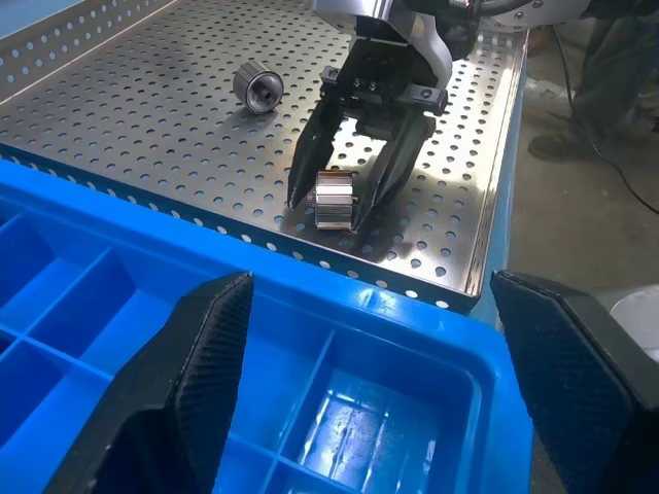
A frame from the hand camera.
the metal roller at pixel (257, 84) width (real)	1.6 inches
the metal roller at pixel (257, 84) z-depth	12.6 inches
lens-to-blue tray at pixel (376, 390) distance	6.9 inches
